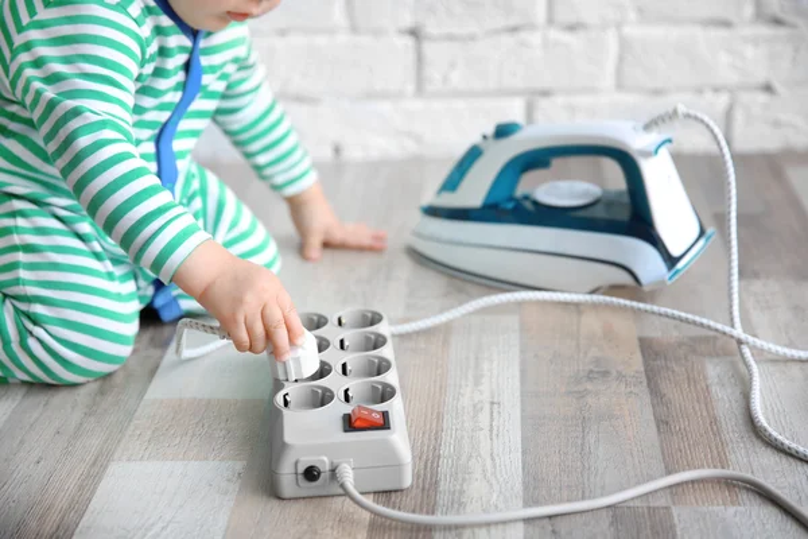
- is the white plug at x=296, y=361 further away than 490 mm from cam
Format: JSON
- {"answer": true}
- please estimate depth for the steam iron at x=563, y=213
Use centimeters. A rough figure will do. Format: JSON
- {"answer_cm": 145}
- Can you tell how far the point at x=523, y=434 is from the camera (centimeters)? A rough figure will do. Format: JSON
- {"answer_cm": 124}
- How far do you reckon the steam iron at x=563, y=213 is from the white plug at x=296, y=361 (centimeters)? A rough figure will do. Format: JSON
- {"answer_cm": 36}
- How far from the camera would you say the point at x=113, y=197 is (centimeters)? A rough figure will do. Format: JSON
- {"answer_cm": 121}
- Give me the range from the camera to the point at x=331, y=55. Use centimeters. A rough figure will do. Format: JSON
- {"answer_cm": 177}
